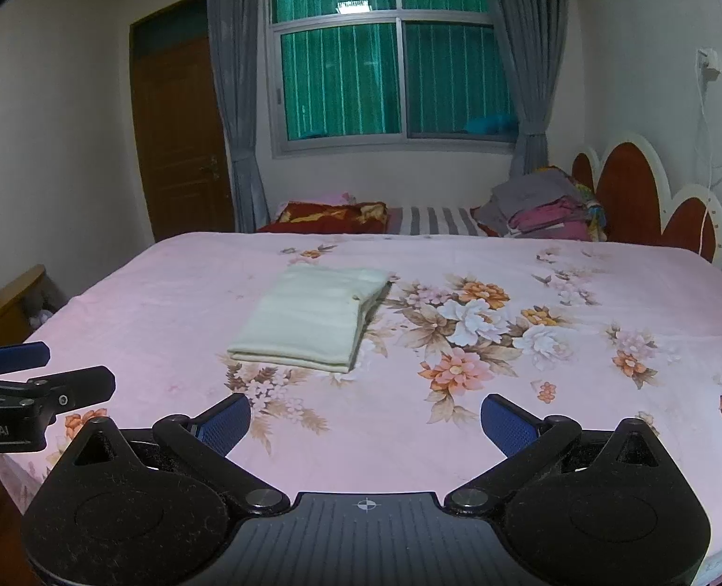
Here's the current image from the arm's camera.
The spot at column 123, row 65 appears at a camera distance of 6.3 feet.
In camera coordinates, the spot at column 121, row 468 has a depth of 0.2 feet.
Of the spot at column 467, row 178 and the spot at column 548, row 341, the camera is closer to the spot at column 548, row 341.
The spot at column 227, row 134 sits 6.8 feet from the camera.
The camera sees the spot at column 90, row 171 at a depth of 6.3 feet.
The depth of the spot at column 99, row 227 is 6.9 feet.
